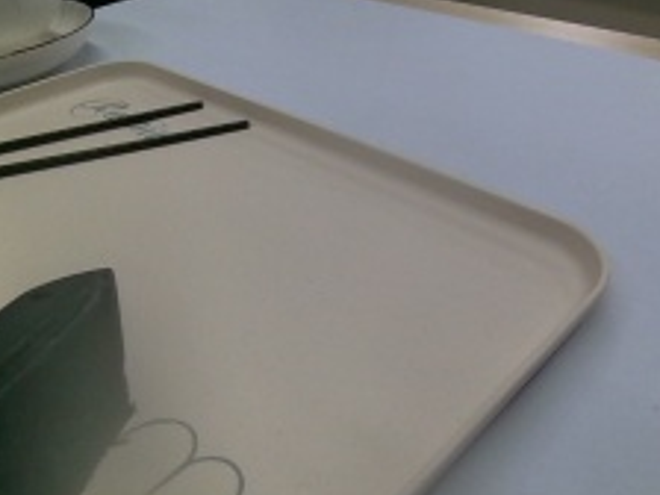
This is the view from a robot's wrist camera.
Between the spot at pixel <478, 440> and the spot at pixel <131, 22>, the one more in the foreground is the spot at pixel <478, 440>.
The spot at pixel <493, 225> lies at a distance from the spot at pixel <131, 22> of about 43 centimetres.
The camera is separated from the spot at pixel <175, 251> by 28 centimetres.
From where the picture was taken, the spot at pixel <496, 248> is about 26 centimetres away.
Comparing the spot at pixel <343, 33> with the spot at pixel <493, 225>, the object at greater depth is the spot at pixel <343, 33>.
